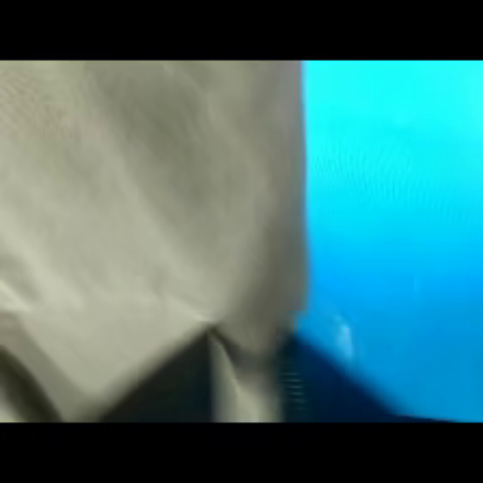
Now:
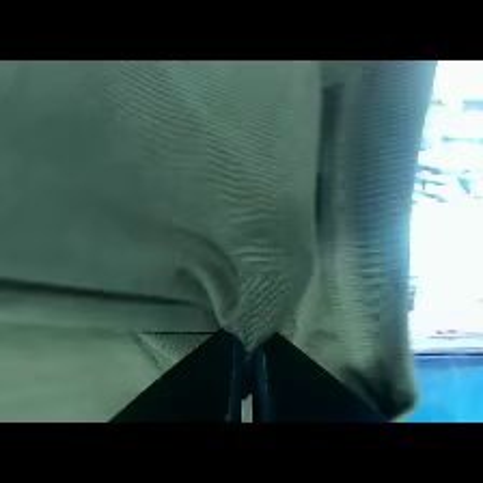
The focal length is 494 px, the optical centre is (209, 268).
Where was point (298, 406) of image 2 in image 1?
on the gripper
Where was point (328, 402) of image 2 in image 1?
on the gripper
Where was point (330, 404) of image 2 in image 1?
on the gripper
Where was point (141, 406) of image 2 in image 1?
on the gripper
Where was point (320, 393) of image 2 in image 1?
on the gripper
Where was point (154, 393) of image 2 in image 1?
on the gripper
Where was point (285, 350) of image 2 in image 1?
on the gripper
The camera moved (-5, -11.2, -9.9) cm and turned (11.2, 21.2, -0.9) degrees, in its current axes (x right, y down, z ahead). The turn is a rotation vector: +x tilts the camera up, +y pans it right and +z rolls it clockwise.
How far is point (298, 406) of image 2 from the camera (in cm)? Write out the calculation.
Match in image 1: it moves with the camera, so can't triangulate
Depth by eye ≈ 11.0 cm
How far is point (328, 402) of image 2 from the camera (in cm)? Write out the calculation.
Match in image 1: it moves with the camera, so can't triangulate
Depth by eye ≈ 11.2 cm
